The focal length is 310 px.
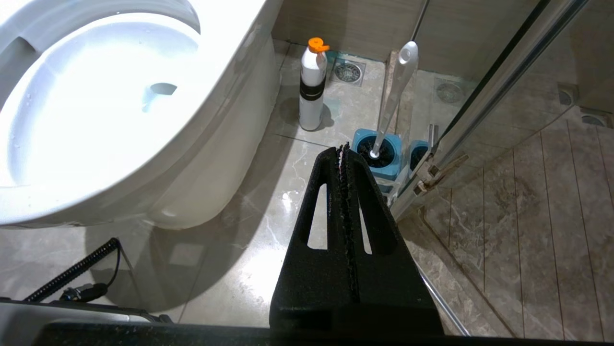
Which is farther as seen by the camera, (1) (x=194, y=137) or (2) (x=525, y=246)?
(2) (x=525, y=246)

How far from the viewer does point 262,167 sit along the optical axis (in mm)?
797

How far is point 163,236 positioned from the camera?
0.72 meters

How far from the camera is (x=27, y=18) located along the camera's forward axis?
464 mm

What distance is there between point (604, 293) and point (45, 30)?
3.886 feet

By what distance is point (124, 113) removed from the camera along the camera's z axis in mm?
586

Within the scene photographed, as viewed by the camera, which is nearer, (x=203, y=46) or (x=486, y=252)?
(x=203, y=46)

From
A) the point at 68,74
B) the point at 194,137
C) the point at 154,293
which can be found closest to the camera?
the point at 194,137

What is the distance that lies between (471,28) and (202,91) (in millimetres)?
740

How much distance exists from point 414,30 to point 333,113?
0.31m

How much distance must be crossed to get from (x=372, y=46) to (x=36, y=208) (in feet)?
2.94

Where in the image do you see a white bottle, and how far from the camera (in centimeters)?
(311, 86), 70.1 centimeters

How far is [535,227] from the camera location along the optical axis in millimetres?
716

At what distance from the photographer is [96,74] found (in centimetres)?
55.6

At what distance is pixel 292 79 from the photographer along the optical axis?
94.0 centimetres

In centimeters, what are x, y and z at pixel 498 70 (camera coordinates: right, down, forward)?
(18.7, -9.8, 29.3)

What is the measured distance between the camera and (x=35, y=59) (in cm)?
48.8

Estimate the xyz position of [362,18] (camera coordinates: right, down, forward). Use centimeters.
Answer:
(16.3, -43.7, 86.6)
